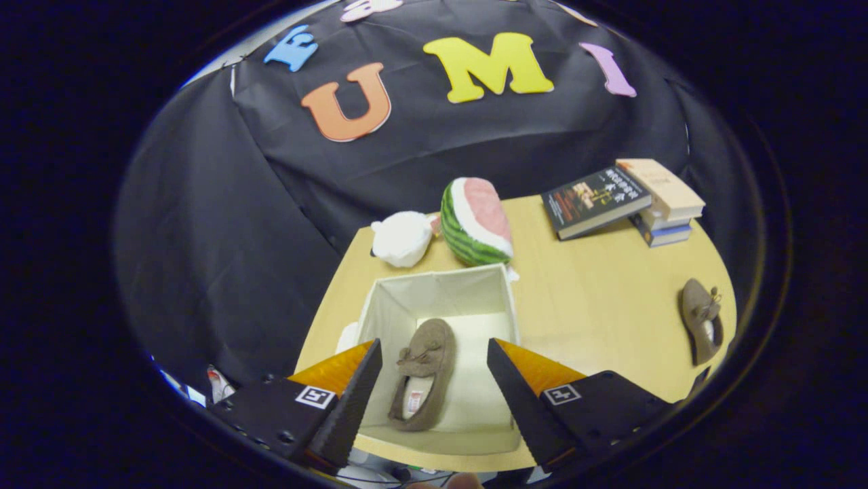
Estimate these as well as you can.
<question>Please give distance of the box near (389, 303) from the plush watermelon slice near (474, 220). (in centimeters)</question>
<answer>23 centimetres</answer>
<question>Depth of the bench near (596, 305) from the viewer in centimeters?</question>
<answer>31 centimetres</answer>
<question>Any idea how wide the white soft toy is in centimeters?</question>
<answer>13 centimetres</answer>
